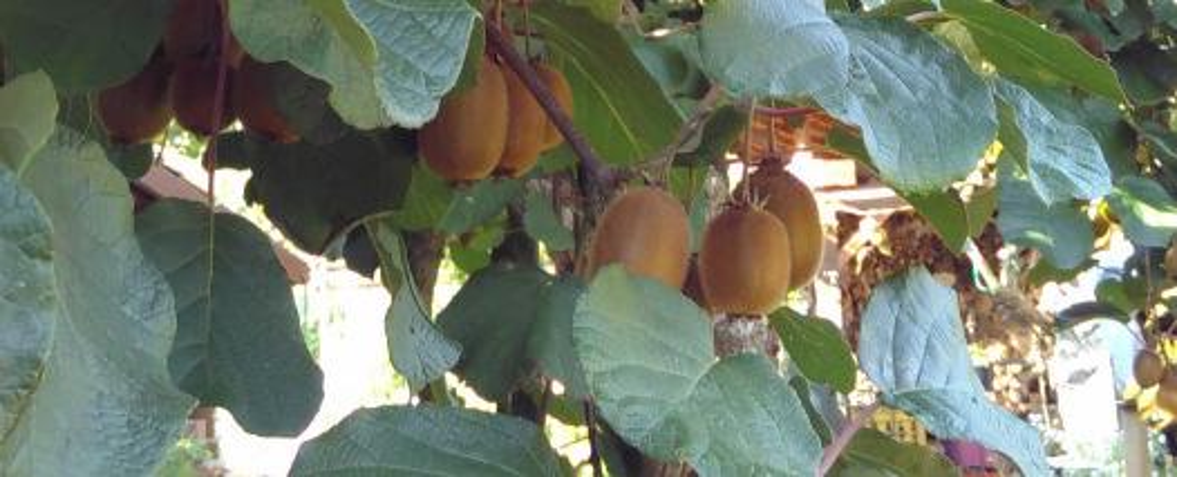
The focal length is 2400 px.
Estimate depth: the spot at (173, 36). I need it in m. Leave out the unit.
1.29

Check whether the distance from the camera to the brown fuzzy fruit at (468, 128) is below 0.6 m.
No.

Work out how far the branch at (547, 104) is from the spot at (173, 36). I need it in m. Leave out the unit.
0.20

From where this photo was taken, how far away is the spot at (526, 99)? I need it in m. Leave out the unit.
1.31

